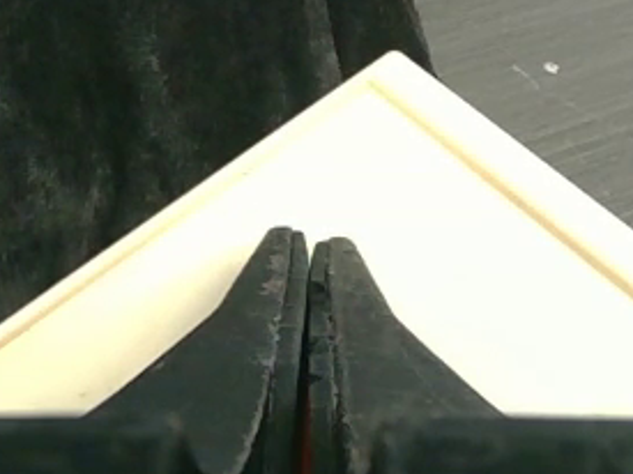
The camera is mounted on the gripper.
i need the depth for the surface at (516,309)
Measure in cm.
15.3 centimeters
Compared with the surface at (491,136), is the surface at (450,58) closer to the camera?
no
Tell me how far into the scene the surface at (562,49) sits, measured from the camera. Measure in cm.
50.5 centimeters
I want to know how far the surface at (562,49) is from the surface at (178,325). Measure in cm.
39.9 centimeters
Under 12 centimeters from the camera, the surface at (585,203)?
no
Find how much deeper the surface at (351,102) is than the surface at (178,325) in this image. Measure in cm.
2.6 centimeters
